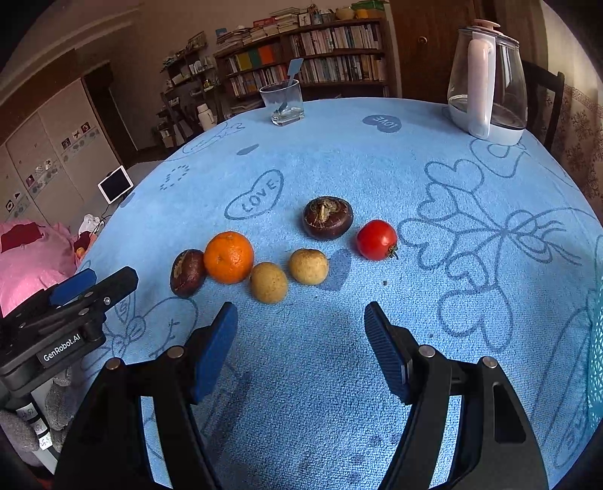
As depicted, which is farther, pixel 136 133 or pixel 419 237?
pixel 136 133

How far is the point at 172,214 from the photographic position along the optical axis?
0.860ft

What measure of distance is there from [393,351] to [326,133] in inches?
12.42

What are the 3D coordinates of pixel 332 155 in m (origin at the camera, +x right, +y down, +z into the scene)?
(0.041, -0.111, 0.266)

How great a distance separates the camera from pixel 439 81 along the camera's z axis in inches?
47.00

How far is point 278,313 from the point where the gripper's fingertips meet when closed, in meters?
0.030

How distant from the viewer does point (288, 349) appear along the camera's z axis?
0.442ft

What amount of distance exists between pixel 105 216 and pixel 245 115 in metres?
1.350

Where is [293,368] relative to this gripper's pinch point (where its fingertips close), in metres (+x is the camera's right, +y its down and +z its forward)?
(-0.004, 0.037, -0.003)

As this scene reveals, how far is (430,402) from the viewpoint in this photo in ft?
0.156

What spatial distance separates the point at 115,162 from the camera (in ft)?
8.515

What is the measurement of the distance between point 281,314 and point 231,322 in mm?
52

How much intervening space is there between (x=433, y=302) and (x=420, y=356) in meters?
0.076

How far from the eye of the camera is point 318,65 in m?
1.445

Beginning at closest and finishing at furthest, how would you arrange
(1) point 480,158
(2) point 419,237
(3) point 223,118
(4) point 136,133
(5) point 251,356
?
(5) point 251,356, (2) point 419,237, (1) point 480,158, (3) point 223,118, (4) point 136,133

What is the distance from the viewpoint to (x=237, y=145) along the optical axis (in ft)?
1.149

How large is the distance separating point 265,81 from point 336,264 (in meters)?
2.262

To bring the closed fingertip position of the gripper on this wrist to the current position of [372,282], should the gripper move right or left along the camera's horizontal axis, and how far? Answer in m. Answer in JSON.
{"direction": "right", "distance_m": 0.050}

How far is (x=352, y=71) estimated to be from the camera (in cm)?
136.8

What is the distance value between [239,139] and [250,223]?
0.764 feet

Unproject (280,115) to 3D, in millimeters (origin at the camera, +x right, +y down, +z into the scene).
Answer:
(-33, -242, 379)

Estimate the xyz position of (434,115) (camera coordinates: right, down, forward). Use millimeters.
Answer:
(240, -233, 310)

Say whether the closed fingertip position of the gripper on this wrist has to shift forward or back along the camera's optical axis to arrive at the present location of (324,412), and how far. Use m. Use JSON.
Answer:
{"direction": "back", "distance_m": 0.024}

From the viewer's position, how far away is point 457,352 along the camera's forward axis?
0.343ft

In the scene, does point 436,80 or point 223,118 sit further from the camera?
point 223,118

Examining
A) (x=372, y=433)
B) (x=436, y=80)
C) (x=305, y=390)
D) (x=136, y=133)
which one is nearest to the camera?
(x=372, y=433)

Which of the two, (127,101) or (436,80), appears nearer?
(436,80)
